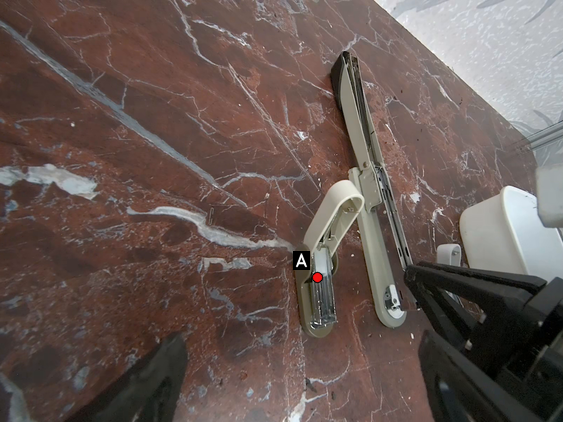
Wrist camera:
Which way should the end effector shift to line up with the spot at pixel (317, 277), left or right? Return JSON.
{"result": "right"}

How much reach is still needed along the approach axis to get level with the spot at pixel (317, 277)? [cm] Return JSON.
{"result_cm": 7.7}

